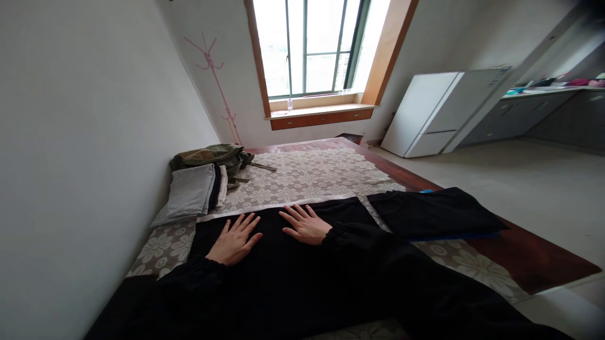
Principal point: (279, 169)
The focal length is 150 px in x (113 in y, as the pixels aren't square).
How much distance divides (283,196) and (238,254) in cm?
27.4

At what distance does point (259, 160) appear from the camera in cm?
84.0

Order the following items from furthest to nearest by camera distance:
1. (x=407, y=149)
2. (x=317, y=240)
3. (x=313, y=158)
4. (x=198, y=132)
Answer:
(x=407, y=149) > (x=198, y=132) > (x=313, y=158) > (x=317, y=240)

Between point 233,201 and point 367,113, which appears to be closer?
point 233,201

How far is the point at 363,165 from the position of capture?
0.719 m

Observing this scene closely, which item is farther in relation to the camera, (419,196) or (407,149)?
(407,149)

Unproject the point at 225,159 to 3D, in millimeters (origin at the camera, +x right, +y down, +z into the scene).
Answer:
(-264, -62, 716)

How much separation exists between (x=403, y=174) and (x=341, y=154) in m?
0.304

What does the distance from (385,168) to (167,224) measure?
93.2 centimetres

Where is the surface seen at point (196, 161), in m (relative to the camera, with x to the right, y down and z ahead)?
(-0.377, -0.046, 0.669)

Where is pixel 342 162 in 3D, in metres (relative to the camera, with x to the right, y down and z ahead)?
(0.319, -0.045, 0.746)

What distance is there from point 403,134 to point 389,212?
2.307 meters

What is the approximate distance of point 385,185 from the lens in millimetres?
581

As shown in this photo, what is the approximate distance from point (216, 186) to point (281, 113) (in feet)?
6.050

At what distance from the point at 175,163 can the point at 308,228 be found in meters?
0.669

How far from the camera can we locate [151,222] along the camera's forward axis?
1.606ft

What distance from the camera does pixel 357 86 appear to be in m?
2.257

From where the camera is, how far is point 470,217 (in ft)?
1.370

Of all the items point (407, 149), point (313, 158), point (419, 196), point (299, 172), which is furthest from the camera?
point (407, 149)

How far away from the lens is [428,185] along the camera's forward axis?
1.884 ft

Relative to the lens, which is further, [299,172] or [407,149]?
[407,149]

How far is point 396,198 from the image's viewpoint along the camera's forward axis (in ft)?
1.552

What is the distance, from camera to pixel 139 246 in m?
0.441
